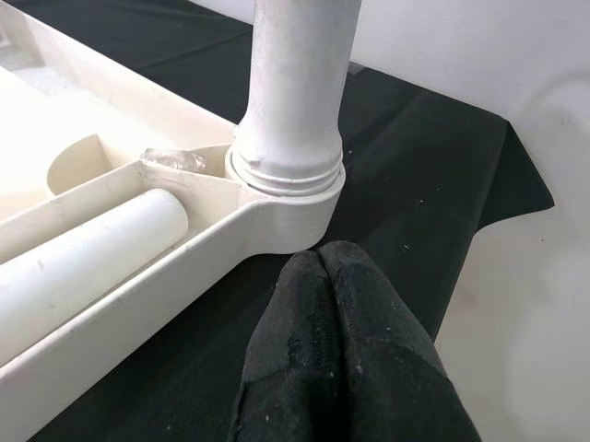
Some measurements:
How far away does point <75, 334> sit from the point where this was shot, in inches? about 5.8 inches
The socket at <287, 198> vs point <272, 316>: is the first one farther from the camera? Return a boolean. true
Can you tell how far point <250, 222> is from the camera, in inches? about 7.5 inches
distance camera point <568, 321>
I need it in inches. about 18.1 inches
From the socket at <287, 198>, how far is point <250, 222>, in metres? about 0.023 metres
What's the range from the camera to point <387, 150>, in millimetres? about 314 millimetres
